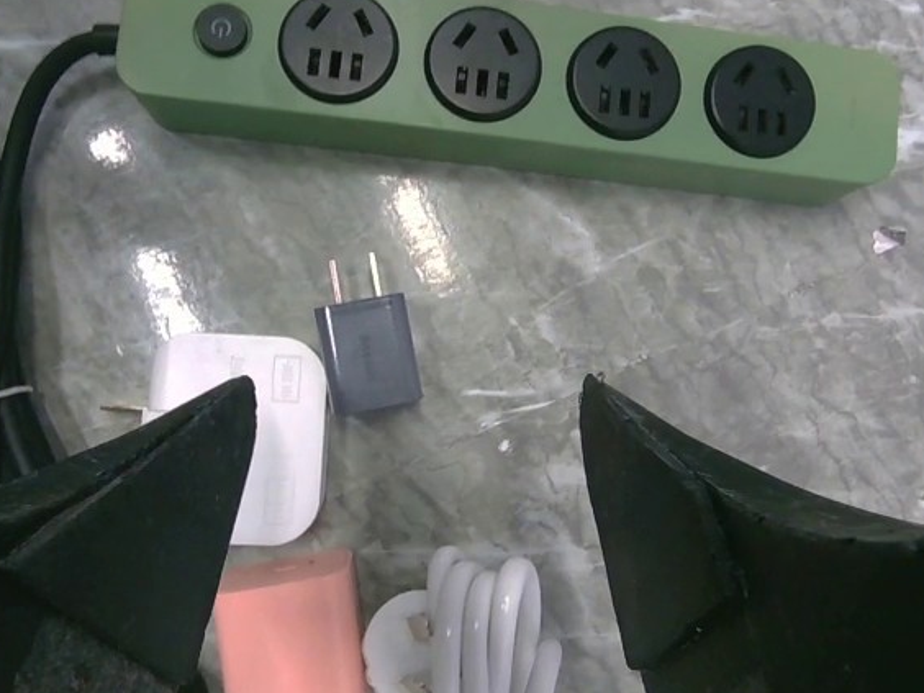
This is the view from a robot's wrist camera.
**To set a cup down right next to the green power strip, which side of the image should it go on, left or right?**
Left

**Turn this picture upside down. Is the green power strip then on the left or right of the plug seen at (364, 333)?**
Right

